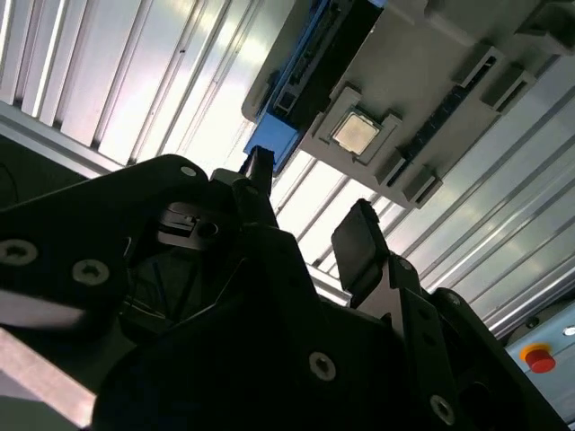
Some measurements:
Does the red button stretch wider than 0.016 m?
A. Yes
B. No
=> A
